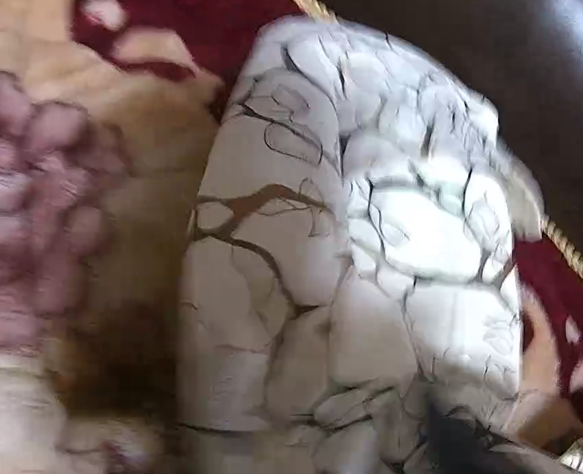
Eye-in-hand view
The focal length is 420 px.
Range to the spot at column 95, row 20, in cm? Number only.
16.3

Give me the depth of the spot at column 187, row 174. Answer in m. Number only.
0.152

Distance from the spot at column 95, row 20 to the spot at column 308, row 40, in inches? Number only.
4.0

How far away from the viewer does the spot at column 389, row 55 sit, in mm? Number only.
164

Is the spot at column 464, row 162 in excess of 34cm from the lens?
No.

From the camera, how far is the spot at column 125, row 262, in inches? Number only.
5.3

